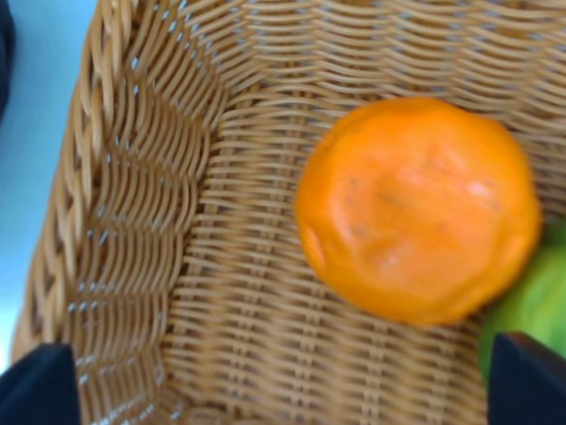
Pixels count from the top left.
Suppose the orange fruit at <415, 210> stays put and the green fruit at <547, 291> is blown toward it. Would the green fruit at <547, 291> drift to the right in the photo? No
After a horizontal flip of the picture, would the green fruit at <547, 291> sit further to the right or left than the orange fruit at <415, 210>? Left
